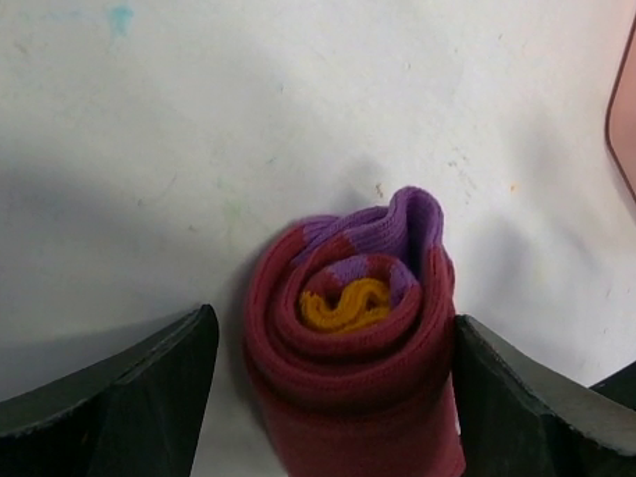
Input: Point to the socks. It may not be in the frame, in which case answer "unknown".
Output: (348, 381)
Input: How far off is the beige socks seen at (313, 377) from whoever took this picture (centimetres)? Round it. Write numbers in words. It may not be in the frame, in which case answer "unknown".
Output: unknown
